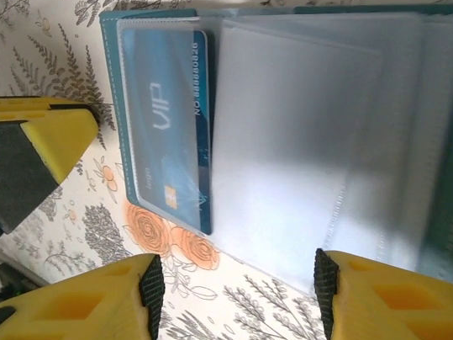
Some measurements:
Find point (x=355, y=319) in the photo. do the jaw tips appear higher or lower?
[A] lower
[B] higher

[B] higher

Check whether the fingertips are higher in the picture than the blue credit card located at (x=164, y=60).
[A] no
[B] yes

[A] no

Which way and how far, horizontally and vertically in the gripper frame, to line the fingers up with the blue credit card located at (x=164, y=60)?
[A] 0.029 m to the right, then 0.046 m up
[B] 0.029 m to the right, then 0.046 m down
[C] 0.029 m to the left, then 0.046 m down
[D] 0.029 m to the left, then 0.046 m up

[D] 0.029 m to the left, then 0.046 m up

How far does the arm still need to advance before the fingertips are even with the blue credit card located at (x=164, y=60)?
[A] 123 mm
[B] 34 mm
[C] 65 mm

[C] 65 mm

